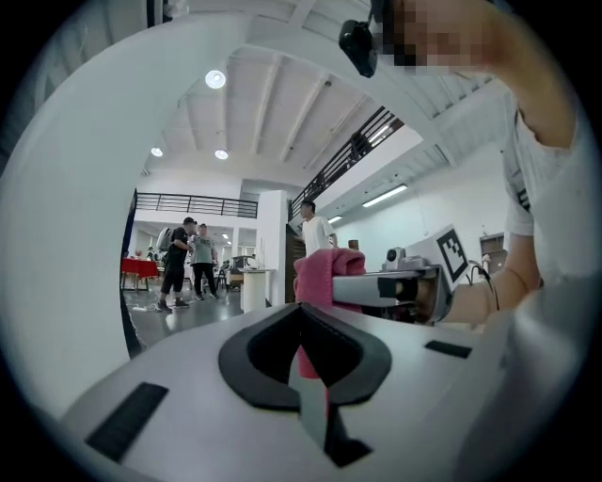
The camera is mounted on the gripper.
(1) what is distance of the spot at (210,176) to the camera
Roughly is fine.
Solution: 5.6 meters
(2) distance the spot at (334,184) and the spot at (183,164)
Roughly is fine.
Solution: 6.9 meters
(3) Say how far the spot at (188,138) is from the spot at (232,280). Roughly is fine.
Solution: 6.6 meters
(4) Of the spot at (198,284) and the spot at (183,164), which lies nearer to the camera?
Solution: The spot at (198,284)
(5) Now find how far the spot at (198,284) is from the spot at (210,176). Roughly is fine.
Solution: 5.1 meters
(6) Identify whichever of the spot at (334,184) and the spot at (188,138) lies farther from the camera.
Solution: The spot at (188,138)
